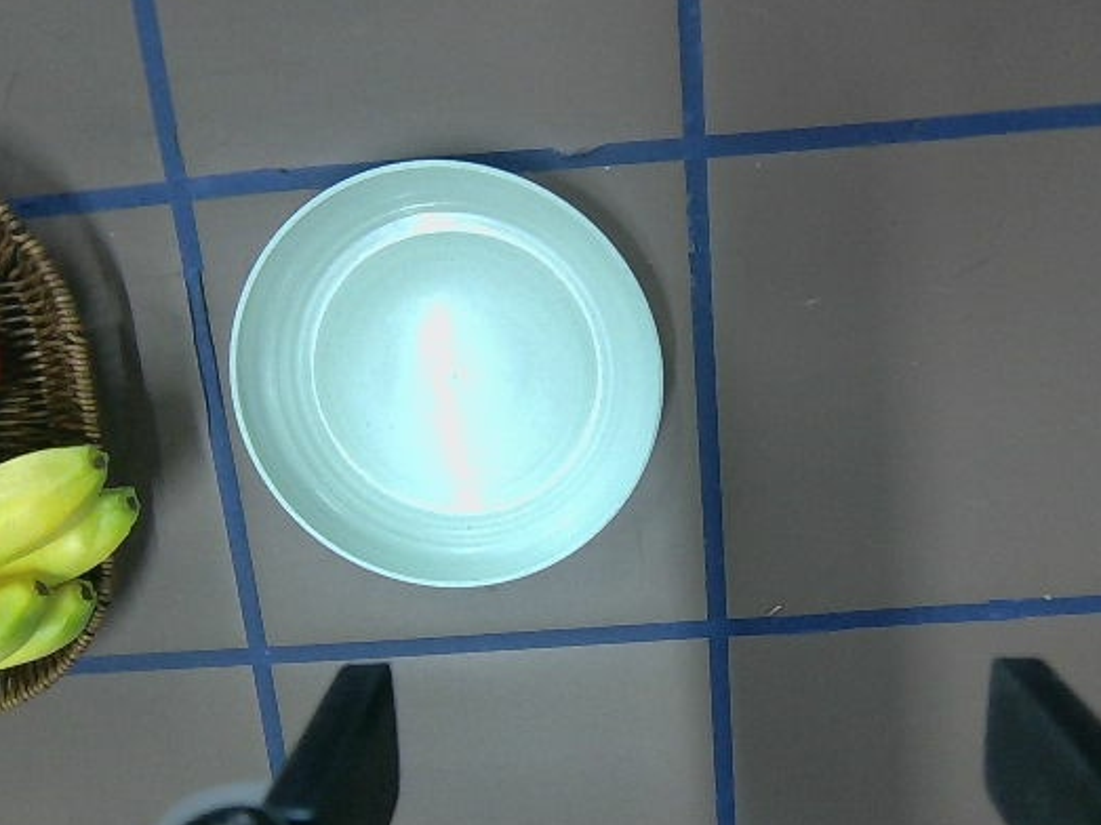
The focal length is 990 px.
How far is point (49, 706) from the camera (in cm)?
52.1
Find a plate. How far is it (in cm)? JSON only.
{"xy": [449, 356], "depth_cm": 46.2}
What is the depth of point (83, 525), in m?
0.418
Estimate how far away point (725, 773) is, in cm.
52.5
